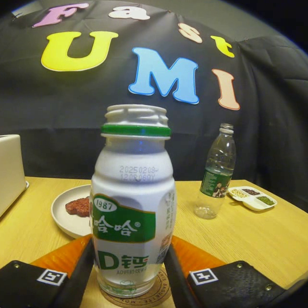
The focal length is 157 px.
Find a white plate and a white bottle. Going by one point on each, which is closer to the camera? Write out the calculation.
White plate: pixel (64, 211), depth: about 28.2 cm
White bottle: pixel (132, 202), depth: about 7.6 cm
Compare the depths: 7.6 < 28.2
Closer: white bottle
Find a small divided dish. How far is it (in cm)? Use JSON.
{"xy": [253, 197], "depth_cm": 37.4}
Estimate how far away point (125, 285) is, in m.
0.099
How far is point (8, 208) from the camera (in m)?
0.259
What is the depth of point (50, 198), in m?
0.329
